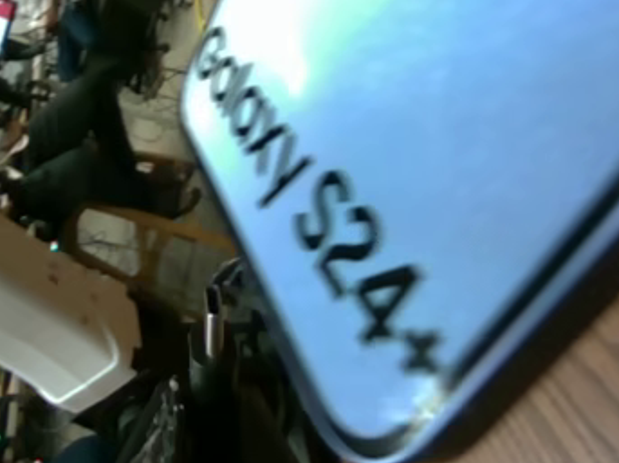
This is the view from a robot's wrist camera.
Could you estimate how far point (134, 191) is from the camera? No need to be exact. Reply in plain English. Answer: In this image, the depth of point (134, 191) is roughly 1.9 m.
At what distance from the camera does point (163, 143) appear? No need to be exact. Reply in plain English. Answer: Seen from the camera, point (163, 143) lies at a depth of 2.9 m.
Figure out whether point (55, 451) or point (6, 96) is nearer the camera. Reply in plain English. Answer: In the depth comparison of point (6, 96) and point (55, 451), the closer one is point (55, 451).
